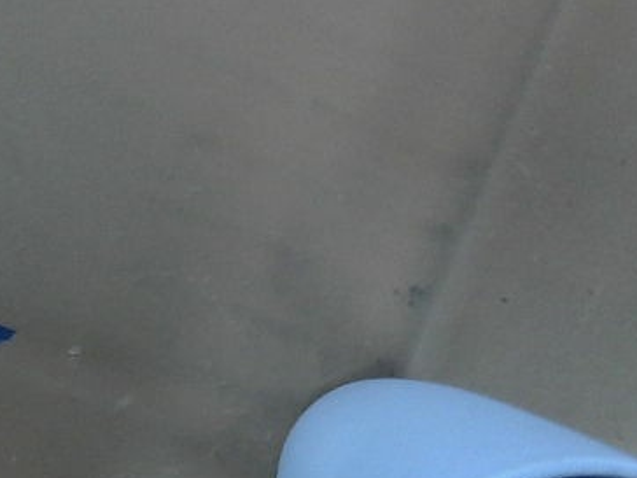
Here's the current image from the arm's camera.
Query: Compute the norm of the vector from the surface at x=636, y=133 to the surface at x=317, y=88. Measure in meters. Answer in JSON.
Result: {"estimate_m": 0.095}
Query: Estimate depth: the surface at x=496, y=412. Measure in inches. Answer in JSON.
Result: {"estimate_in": 7.2}
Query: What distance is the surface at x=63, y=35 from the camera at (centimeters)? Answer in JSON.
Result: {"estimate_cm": 20.7}
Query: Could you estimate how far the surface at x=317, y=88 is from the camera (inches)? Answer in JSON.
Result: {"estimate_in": 8.8}
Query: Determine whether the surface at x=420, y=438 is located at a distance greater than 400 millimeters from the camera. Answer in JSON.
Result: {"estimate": false}
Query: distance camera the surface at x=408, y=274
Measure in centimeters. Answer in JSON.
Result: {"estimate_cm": 23.3}
